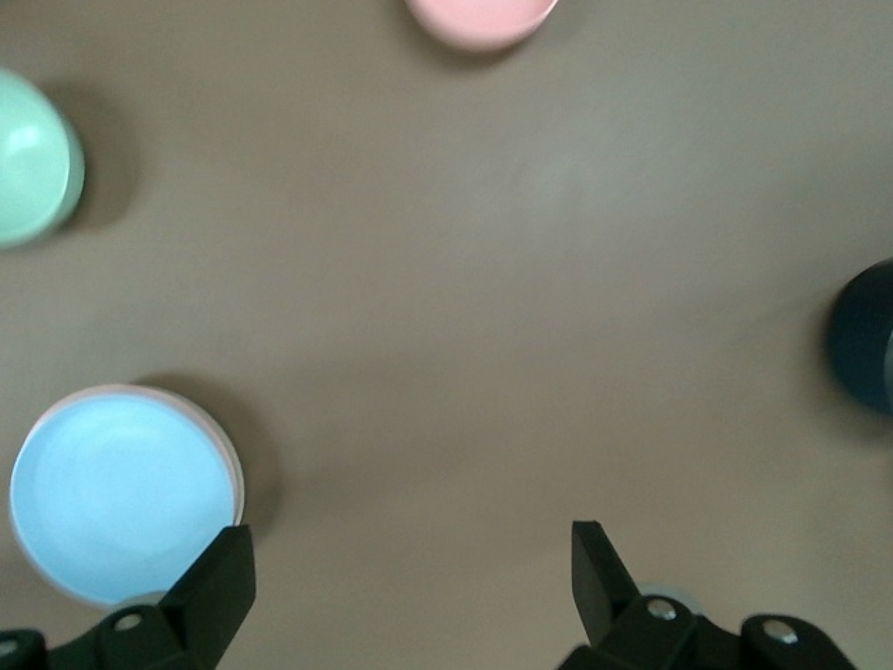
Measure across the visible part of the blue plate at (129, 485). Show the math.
Real size ≈ 19.5 cm
Opposite edges: (38, 566), (200, 411)
Size in the image = √((200 - 38)² + (566 - 411)²) = 224 px
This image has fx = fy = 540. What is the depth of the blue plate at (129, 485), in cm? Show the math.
Distance = focal length × real size / size in the image = 540 × 19.5 / 224 = 47.0 cm
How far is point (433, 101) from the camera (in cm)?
49.0
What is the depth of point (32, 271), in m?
0.503
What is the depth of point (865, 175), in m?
0.503
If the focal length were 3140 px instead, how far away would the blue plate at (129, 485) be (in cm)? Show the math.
Distance = focal length × real size / size in the image = 3140 × 19.5 / 224 = 273.3 cm
